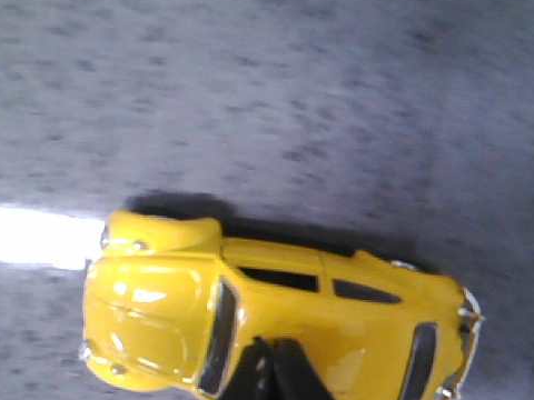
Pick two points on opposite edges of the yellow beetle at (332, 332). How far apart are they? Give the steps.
Physical size ~ 9.9 cm
Edge pixels: (84, 288), (472, 357)
Size in pixels = sqrt((472 - 84)**2 + (357 - 288)**2) = 394 px
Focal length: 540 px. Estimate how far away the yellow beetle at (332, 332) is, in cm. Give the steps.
Depth = focal length * physical size / size in pixels = 540 * 9.9 / 394 = 13.6 cm
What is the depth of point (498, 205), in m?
0.157
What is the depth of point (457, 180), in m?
0.154
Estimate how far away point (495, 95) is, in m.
0.150
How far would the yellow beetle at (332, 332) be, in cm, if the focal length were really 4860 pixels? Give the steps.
Depth = focal length * physical size / size in pixels = 4860 * 9.9 / 394 = 122.1 cm
